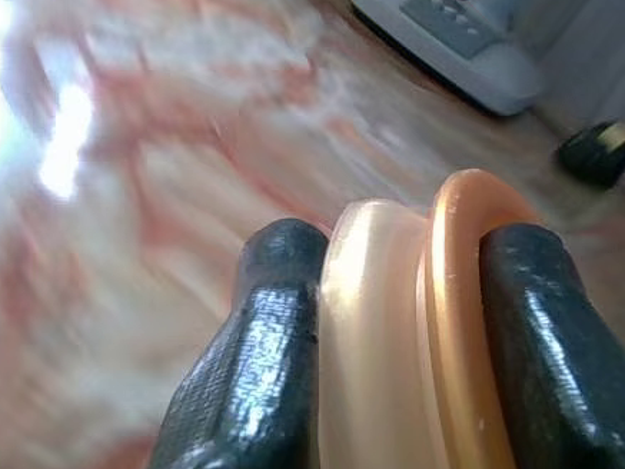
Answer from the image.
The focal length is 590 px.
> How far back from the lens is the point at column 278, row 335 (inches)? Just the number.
2.8
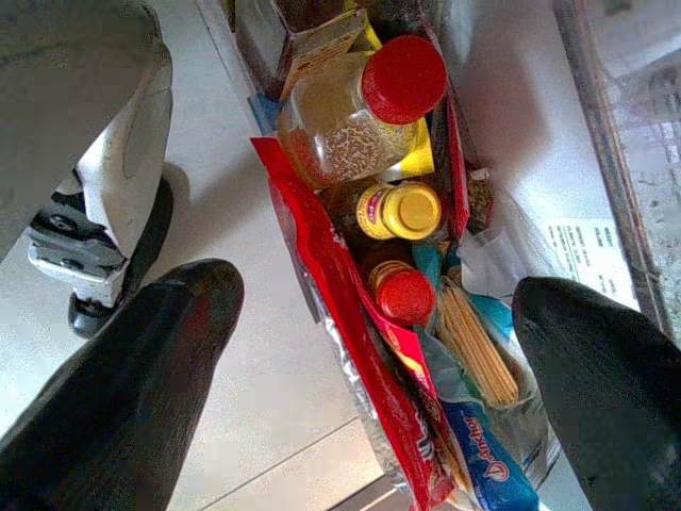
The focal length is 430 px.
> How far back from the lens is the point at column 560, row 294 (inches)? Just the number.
3.3
